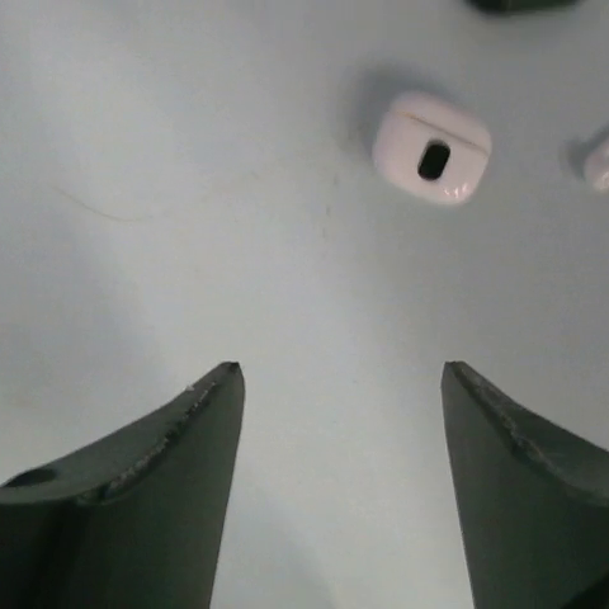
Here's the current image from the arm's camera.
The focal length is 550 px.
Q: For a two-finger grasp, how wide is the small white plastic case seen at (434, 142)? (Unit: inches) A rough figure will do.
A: 2 in
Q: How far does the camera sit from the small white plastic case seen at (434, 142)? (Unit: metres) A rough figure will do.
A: 0.25 m
